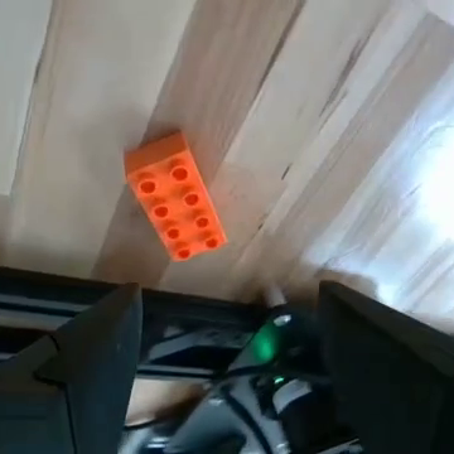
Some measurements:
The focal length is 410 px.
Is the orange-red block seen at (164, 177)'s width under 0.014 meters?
no
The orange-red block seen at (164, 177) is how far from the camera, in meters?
0.197 meters
